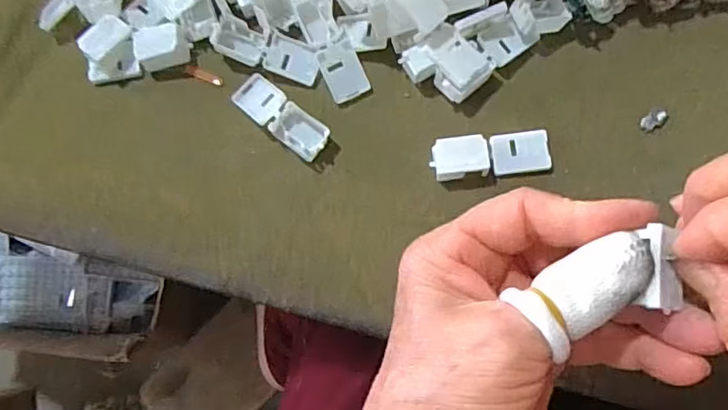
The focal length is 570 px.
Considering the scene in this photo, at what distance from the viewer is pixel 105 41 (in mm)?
291

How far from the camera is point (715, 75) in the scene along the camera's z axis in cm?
27.4

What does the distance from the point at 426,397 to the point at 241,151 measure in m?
0.162

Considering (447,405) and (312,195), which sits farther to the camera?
(312,195)

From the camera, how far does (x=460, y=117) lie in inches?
11.07

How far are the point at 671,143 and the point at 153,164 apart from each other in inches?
9.98

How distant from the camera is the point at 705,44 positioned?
278 millimetres

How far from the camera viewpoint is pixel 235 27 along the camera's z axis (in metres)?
0.289

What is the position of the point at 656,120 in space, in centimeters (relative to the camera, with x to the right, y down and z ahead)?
(13.9, -4.0, 27.2)

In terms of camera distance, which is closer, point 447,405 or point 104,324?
point 447,405

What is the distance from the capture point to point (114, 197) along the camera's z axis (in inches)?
11.23

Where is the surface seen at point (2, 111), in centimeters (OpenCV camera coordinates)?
(-18.9, -4.9, 29.8)

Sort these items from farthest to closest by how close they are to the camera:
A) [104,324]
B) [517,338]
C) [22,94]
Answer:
[104,324]
[22,94]
[517,338]

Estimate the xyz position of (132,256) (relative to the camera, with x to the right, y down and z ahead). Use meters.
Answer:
(-0.113, 0.025, 0.279)

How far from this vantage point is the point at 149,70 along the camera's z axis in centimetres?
29.6

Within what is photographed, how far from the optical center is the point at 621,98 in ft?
0.906

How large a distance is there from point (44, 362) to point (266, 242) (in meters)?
0.919

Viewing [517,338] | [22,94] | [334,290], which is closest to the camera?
[517,338]

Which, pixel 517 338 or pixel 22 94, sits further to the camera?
pixel 22 94

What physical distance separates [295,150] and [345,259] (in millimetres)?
59

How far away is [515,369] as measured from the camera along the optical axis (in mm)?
171

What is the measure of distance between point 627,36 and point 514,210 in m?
0.143

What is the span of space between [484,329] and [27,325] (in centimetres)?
80.7
